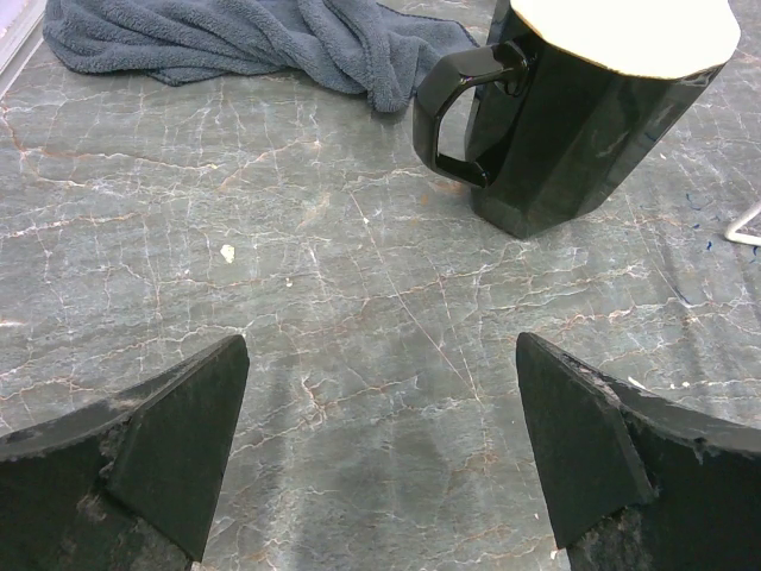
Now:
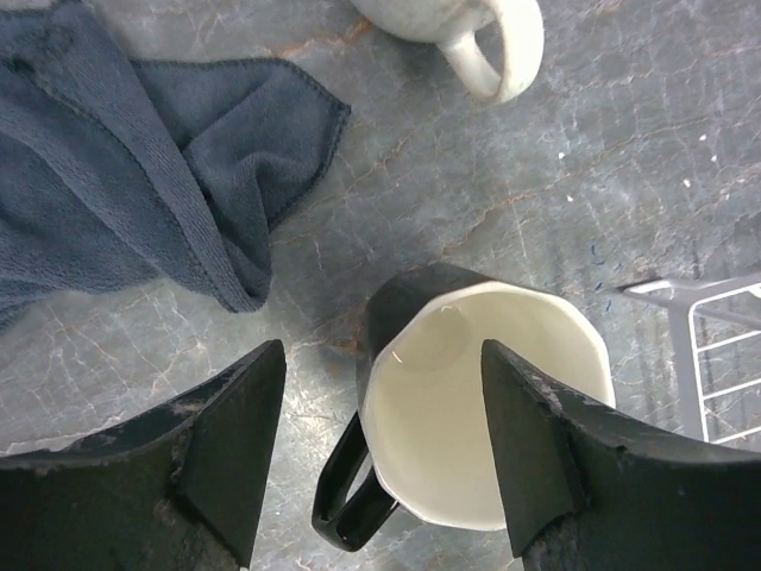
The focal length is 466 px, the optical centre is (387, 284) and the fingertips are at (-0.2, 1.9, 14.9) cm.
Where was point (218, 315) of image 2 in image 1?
[342, 130]
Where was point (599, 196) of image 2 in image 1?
[690, 163]
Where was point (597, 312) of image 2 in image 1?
[697, 247]
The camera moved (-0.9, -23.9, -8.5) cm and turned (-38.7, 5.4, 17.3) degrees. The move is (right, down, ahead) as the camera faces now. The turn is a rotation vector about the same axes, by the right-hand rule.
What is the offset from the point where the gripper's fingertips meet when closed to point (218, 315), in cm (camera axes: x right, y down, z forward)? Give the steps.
In image 1: (342, 130)
Lens distortion: small
Corrected for the turn = (342, 130) rotated by (38.7, -5.4, -17.3) degrees = (97, -381)
Parallax in y = -381 − 315 = -696 px
Pixels from centre = -381 − 284 = -665 px
Depth = (focal length × move down − pixels from centre × move ahead) ÷ parallax = (466 × (-23.9) − (-665) × (-8.5)) ÷ (-696) = (-11137.4 − 5652.5) ÷ (-696) = -16789.9 ÷ (-696) = 24.1 cm
Right of the camera = (x − centre x) × depth ÷ focal length = (218 − 387) × 24.1 ÷ 466 = -8.7 cm
Down from the camera = (y − centre y) × depth ÷ focal length = (315 − 284) × 24.1 ÷ 466 = 1.6 cm
Offset = (right, down, depth) − fingertips = (-8.7, 1.6, 24.1) − (-0.2, 1.9, 14.9) = (-8.5, -0.3, 9.2) cm
Between the fingers? no
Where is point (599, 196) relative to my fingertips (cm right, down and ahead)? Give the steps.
In image 1: (690, 163)
Lens distortion: small
Corrected for the turn = (690, 163) rotated by (38.7, -5.4, -17.3) degrees = (673, -476)
Parallax in y = -476 − 196 = -672 px
Pixels from centre = -476 − 284 = -760 px
Depth = (focal length × move down − pixels from centre × move ahead) ÷ parallax = (466 × (-23.9) − (-760) × (-8.5)) ÷ (-672) = (-11137.4 − 6460) ÷ (-672) = -17597.4 ÷ (-672) = 26.2 cm
Right of the camera = (x − centre x) × depth ÷ focal length = (599 − 387) × 26.2 ÷ 466 = 11.9 cm
Down from the camera = (y − centre y) × depth ÷ focal length = (196 − 284) × 26.2 ÷ 466 = -4.9 cm
Offset = (right, down, depth) − fingertips = (11.9, -4.9, 26.2) − (-0.2, 1.9, 14.9) = (12.1, -6.8, 11.3) cm
Between the fingers? no
